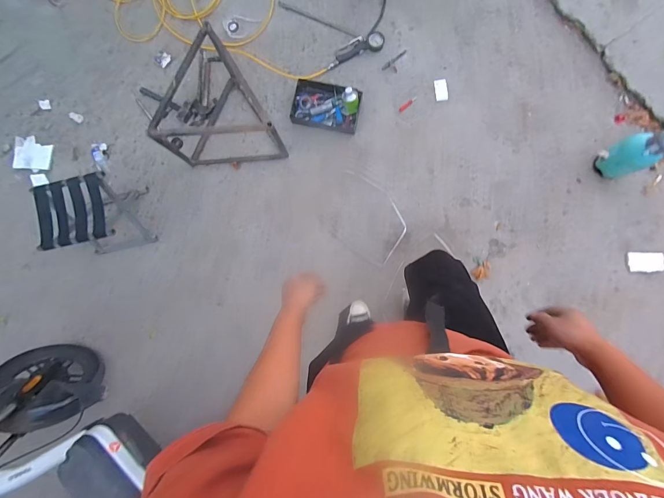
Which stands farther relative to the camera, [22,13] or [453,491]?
[22,13]

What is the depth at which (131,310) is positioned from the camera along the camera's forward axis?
1479 millimetres

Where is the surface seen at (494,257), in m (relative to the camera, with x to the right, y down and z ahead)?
(0.696, 0.036, 1.397)

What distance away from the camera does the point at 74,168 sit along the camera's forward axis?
1.519 meters

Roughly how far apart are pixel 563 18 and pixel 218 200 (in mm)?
1691

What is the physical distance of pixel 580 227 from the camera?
1.394 meters

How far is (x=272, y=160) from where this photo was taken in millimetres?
1468

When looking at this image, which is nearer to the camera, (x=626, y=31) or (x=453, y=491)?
(x=453, y=491)

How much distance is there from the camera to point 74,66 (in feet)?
4.804

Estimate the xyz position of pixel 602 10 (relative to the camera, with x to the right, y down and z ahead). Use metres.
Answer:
(1.131, -0.993, 1.358)

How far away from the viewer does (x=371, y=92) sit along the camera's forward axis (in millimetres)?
1425

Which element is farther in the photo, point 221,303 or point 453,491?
point 221,303

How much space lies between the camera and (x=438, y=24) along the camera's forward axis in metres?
1.415

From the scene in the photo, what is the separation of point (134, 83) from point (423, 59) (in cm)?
129.3

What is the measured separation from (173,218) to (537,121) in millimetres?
1690

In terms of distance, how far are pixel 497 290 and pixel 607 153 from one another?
2.298 ft

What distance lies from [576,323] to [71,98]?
2.027 metres

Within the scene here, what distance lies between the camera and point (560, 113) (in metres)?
1.428

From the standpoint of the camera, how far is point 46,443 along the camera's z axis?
3.889 ft

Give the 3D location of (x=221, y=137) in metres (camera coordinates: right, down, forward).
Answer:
(-0.501, -0.504, 1.474)

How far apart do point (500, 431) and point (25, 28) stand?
2.167 meters
